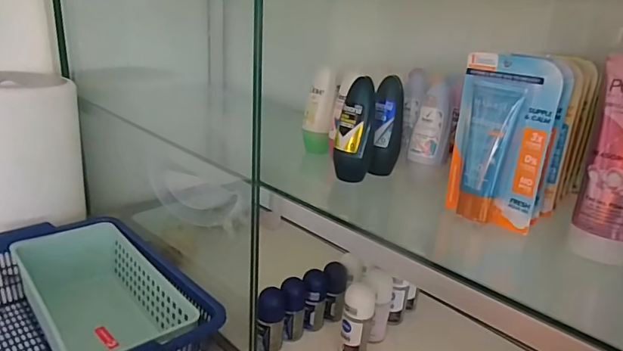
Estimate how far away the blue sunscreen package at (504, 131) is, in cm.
38.5
